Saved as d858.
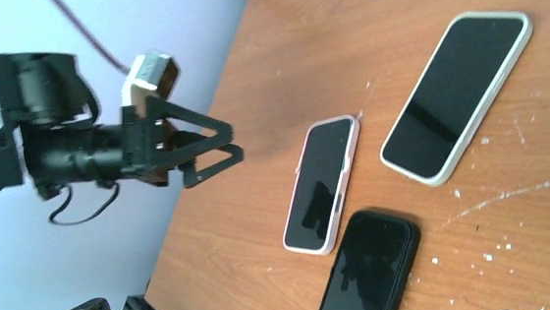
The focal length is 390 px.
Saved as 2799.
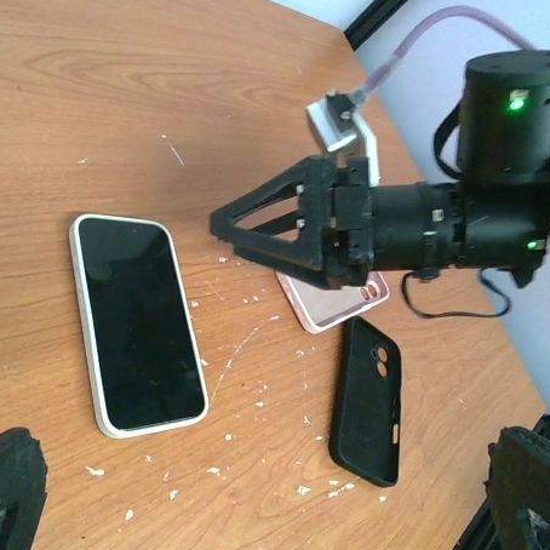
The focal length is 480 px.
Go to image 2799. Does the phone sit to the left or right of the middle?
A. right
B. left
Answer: B
